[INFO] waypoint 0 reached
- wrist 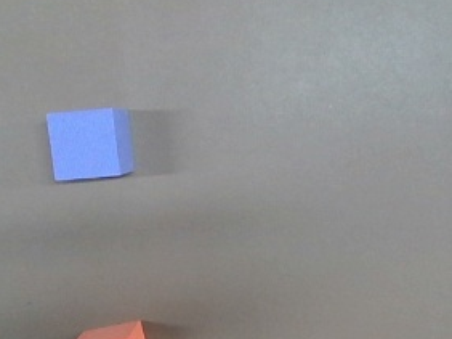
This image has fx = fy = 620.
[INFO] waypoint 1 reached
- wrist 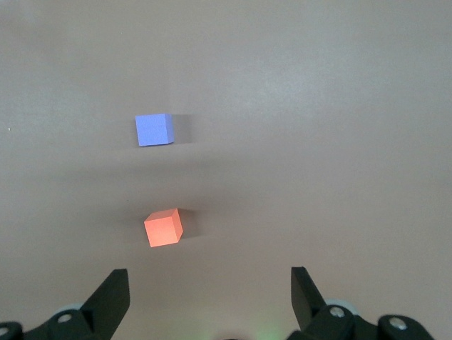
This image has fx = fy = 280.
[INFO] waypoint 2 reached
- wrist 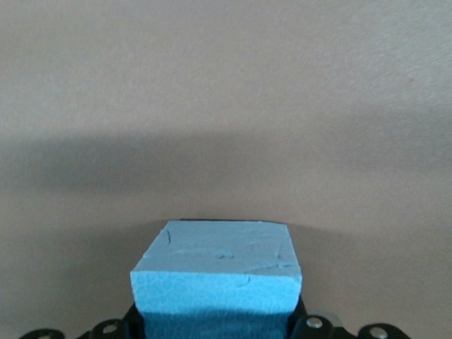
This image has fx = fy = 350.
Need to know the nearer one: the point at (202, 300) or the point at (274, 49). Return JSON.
{"value": "point at (202, 300)"}
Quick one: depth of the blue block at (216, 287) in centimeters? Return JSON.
{"value_cm": 12}
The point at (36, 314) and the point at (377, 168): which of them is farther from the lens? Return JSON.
{"value": "point at (36, 314)"}
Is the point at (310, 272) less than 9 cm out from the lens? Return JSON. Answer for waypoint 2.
{"value": false}
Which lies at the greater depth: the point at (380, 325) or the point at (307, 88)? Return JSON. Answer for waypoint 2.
{"value": "point at (307, 88)"}
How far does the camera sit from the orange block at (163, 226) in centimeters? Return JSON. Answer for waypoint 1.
{"value_cm": 59}
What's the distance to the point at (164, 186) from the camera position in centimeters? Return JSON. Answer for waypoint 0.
{"value_cm": 62}
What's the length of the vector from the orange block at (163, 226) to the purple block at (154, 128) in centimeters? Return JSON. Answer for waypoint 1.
{"value_cm": 21}
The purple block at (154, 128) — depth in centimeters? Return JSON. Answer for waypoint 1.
{"value_cm": 54}
